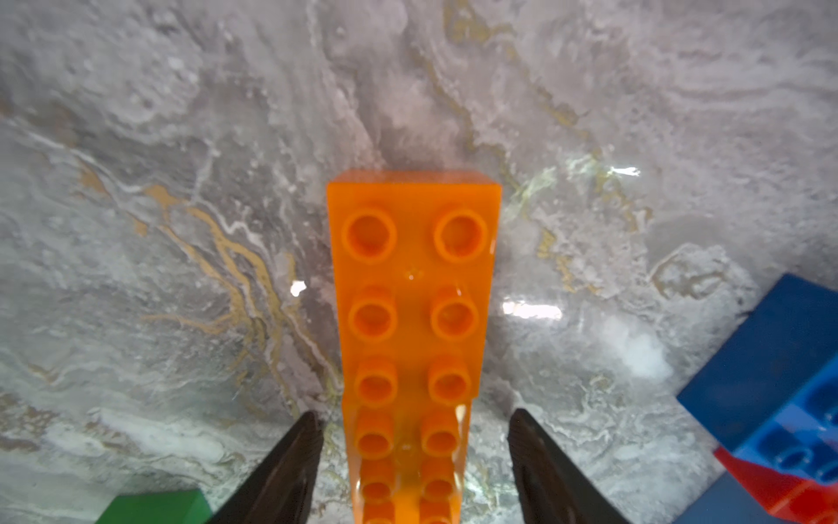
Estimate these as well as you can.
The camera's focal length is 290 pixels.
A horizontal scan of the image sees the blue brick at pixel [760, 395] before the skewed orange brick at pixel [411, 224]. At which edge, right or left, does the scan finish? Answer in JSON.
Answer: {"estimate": "left"}
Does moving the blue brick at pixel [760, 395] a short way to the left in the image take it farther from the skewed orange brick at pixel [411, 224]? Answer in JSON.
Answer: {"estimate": "no"}
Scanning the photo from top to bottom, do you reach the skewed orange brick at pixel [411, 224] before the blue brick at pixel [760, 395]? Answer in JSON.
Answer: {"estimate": "yes"}
